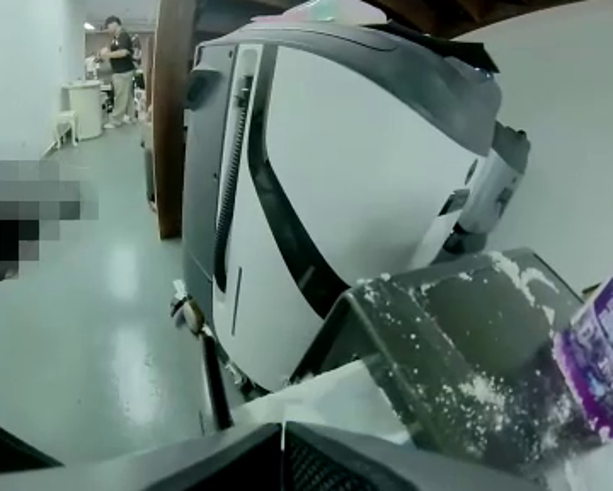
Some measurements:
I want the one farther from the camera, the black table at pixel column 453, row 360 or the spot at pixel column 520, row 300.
That would be the spot at pixel column 520, row 300.

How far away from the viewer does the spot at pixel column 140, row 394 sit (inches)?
28.0 inches or so.

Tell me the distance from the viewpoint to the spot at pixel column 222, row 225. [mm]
Close to 557 millimetres.

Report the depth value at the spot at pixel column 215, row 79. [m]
About 0.487 metres.

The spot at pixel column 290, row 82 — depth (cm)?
Roughly 36.9 centimetres from the viewpoint.

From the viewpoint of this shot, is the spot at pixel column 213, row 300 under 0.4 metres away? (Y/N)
N.

